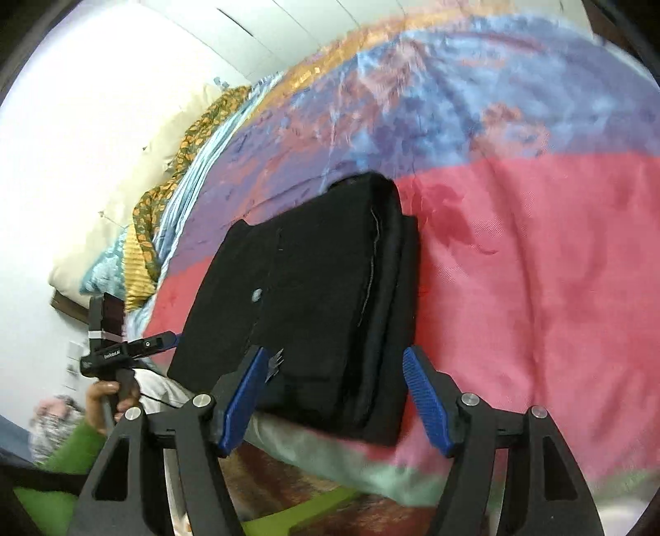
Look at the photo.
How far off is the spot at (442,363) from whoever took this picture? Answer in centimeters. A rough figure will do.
14 cm
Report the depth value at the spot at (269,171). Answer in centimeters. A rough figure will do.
46 cm
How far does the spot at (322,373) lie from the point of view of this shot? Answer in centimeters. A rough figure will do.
14 cm
